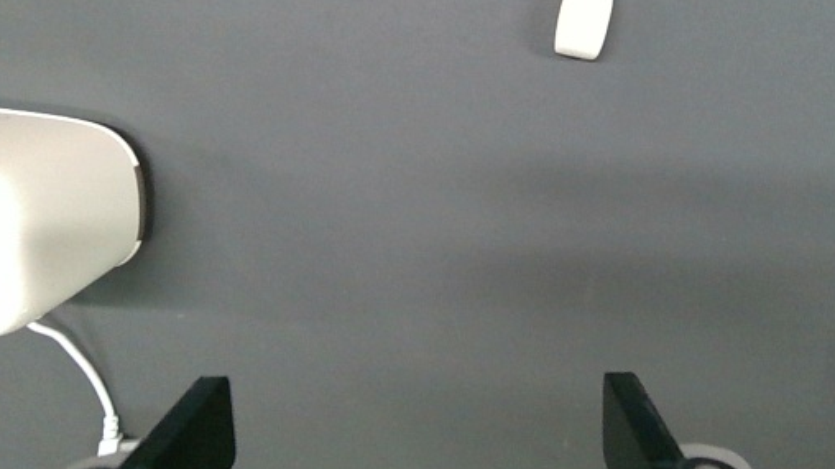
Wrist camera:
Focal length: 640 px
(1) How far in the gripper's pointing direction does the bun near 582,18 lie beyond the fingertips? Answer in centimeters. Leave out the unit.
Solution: 33.5
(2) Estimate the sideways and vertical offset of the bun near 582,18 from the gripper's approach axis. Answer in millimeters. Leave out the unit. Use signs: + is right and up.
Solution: 103, 152
